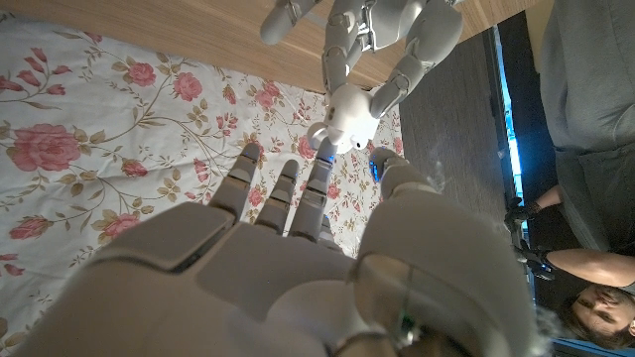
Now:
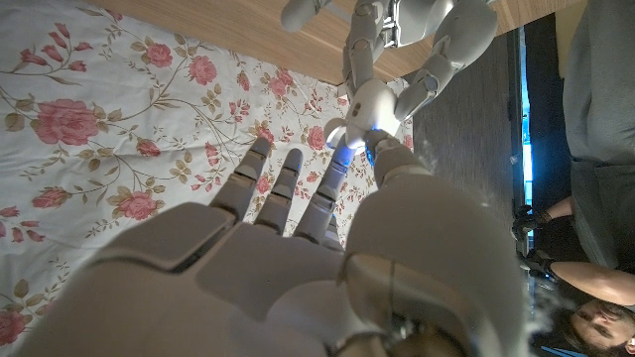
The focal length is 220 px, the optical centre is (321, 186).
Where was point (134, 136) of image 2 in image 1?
[119, 157]
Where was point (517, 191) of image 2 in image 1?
[507, 185]
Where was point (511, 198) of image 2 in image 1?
[502, 192]
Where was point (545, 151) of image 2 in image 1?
[530, 144]
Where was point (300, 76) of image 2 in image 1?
[286, 87]
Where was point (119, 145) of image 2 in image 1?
[103, 167]
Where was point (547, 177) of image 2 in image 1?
[534, 169]
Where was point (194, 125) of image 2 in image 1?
[182, 142]
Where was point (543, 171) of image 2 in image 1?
[530, 163]
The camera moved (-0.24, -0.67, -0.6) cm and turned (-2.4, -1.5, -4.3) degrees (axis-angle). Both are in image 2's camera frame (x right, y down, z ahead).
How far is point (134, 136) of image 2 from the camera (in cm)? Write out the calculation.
Same point in image 1: (119, 157)
Lens distortion: small
With the camera's turn undone = (119, 157) rotated by (2.4, 1.5, 4.3) degrees = (131, 134)
Parallax in x = 131 - 134 = -3 px, too small to triangulate
Depth ≈ 47.5 cm
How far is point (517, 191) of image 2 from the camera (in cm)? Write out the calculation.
Same point in image 1: (507, 185)
Lens distortion: small
With the camera's turn undone = (507, 185) rotated by (2.4, 1.5, 4.3) degrees = (517, 190)
Parallax in y = 190 - 191 = -1 px, too small to triangulate
Depth ≈ 149.2 cm
